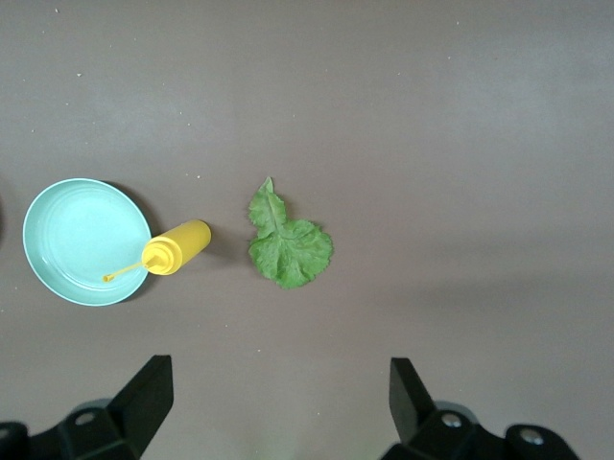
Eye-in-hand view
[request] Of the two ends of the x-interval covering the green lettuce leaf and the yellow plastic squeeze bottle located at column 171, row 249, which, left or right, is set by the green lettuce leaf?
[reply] Right
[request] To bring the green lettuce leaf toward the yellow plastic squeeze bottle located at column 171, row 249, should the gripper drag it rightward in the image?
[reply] No
